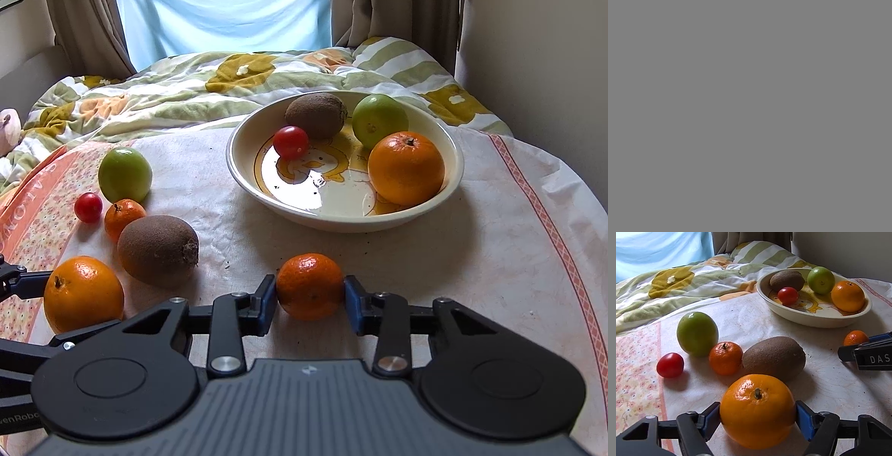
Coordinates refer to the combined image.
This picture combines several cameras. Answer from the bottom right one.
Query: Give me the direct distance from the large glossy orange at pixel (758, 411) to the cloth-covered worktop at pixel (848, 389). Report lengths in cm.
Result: 12.1 cm
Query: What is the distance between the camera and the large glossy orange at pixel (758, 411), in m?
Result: 0.114 m
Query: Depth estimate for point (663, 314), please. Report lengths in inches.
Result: 27.0 in
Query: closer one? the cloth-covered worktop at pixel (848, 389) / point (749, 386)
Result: point (749, 386)
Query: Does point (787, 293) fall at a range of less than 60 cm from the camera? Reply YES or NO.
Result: YES
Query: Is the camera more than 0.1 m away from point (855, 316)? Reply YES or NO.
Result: YES
